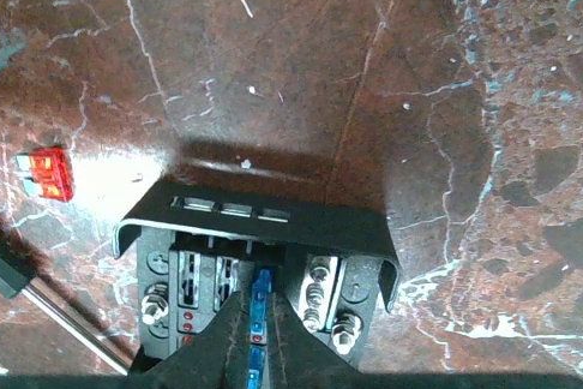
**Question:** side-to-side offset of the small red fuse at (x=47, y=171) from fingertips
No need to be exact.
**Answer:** 7 cm to the left.

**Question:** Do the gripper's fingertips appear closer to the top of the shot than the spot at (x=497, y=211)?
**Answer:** No.

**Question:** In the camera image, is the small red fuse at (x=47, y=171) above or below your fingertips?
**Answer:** Above.

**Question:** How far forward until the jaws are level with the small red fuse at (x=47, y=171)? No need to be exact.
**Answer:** 5 cm.

